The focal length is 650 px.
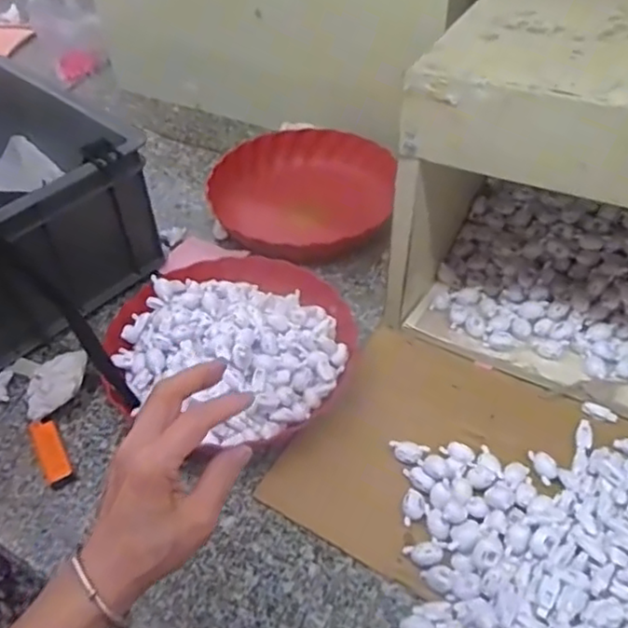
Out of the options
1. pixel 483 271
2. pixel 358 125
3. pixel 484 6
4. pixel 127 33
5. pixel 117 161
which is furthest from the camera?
pixel 127 33

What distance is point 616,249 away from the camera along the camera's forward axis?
670 millimetres

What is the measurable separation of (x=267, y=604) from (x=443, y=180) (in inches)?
16.97

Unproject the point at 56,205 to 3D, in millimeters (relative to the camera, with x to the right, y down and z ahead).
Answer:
(-253, -107, 624)

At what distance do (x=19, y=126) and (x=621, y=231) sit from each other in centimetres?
77.0

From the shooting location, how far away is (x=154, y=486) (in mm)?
378

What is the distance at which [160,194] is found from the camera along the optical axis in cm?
90.9

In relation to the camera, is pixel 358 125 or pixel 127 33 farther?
pixel 127 33

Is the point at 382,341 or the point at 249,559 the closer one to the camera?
the point at 249,559

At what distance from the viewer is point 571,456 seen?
1.890 ft

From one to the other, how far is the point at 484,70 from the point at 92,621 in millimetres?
451

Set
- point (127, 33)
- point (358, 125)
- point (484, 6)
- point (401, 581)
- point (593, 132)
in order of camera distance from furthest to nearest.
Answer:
point (127, 33)
point (358, 125)
point (484, 6)
point (401, 581)
point (593, 132)

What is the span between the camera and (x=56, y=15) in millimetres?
1138

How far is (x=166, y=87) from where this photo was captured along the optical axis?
1071mm

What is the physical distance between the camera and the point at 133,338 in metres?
0.66

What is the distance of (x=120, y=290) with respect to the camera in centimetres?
75.3

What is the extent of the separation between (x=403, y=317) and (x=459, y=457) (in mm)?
173

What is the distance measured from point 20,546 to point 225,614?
0.629 feet

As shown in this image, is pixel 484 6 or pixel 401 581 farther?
pixel 484 6

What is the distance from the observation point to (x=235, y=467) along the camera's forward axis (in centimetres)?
41.6

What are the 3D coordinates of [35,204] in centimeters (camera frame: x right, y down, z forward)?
(-26.7, -10.5, 60.9)

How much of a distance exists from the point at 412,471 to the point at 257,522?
0.14m

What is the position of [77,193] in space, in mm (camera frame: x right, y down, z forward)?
(-236, -121, 635)
